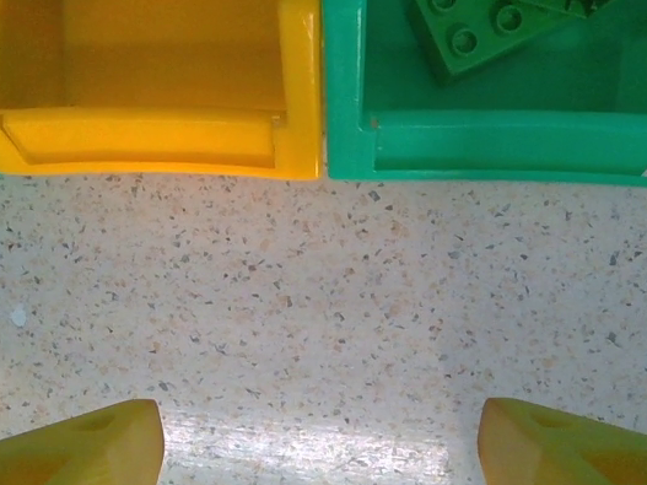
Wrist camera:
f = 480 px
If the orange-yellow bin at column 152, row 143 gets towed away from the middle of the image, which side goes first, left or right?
left
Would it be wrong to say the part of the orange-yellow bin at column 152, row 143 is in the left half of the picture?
no
